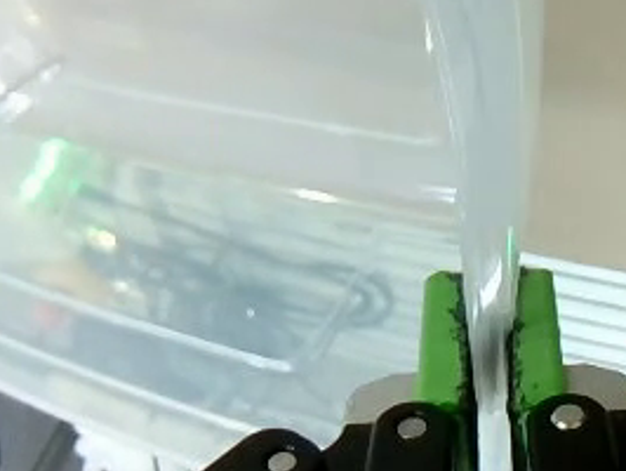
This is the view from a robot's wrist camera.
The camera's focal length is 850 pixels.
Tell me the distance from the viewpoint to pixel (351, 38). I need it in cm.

~32.6 centimetres

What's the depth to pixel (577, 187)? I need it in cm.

~37.5 centimetres

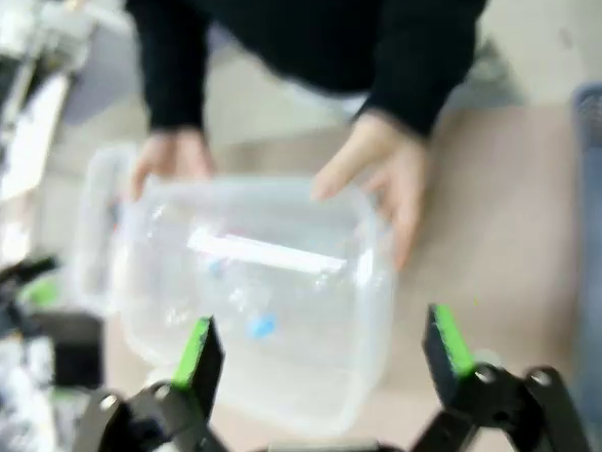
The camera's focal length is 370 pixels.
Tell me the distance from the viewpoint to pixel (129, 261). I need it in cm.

~42.3 centimetres

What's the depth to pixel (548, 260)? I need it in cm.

~31.5 centimetres

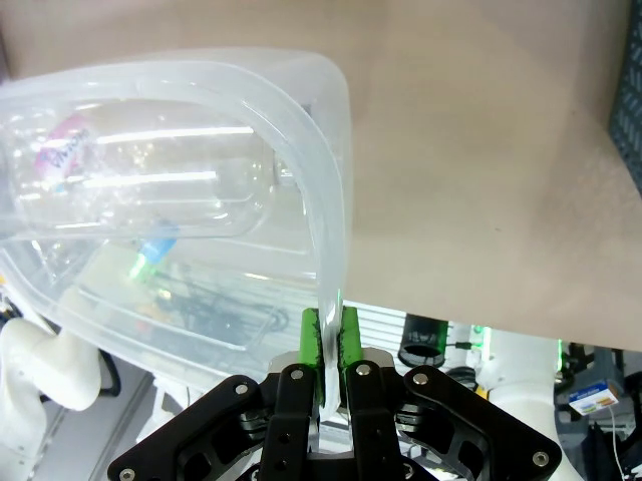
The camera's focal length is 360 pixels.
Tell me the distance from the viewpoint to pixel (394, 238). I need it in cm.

~34.8 centimetres

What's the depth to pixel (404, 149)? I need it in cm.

~28.1 centimetres

